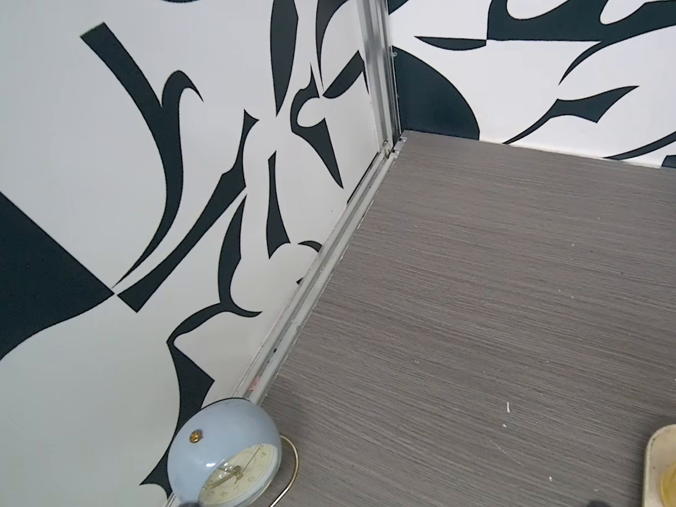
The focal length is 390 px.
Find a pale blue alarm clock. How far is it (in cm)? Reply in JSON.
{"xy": [223, 454], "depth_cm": 29.5}
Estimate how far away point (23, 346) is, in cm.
25.7
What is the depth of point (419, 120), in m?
0.618
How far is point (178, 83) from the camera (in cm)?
30.8
